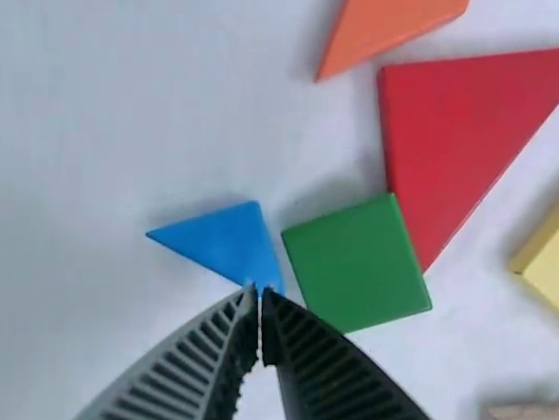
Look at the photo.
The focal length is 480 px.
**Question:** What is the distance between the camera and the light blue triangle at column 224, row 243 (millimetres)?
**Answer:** 134 millimetres

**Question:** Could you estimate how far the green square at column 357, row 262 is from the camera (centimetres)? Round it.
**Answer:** 13 centimetres

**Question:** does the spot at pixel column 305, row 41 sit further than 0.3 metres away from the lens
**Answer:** No

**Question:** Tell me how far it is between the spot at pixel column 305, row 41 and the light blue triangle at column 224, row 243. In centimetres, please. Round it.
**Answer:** 6 centimetres

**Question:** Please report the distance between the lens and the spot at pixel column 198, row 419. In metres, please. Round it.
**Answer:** 0.09 metres

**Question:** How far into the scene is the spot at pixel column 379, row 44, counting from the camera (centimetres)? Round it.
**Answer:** 13 centimetres

